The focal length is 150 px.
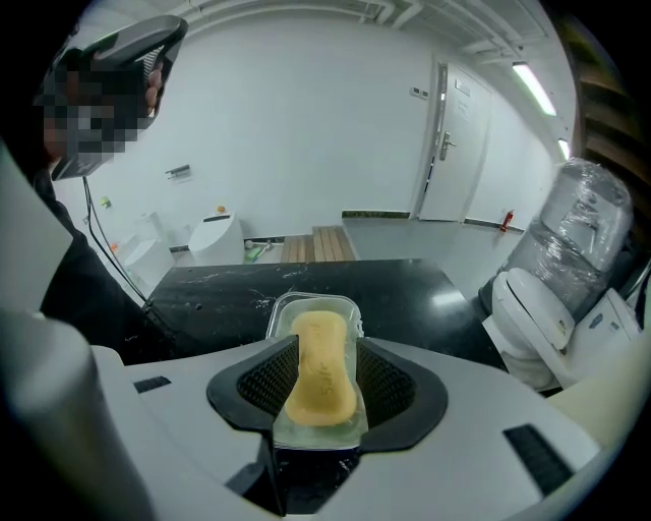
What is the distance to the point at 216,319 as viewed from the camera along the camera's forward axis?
158 millimetres

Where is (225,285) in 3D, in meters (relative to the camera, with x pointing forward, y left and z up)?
(0.199, 0.150, -0.032)

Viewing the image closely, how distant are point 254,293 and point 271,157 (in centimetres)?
158.5

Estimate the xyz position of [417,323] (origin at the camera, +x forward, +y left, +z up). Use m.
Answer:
(0.169, -0.112, -0.075)

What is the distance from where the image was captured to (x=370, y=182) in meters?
1.548

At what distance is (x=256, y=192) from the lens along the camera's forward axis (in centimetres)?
146.6

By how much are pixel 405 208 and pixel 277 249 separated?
5.528 feet

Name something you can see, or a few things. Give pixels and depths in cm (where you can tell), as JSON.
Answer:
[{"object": "clear plastic soap dish", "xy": [313, 306]}, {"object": "black counter", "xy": [203, 296], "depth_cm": 18.1}]

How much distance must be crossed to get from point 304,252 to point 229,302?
1.476m

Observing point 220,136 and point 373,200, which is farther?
point 373,200

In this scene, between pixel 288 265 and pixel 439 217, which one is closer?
pixel 288 265

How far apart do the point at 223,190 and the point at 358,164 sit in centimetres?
145.7

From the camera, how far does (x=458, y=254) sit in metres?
1.423

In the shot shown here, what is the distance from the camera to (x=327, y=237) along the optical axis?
1694 mm

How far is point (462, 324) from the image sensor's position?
0.164 m

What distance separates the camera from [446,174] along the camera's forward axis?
4.792ft

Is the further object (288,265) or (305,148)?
(305,148)

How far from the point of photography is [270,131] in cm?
111.7
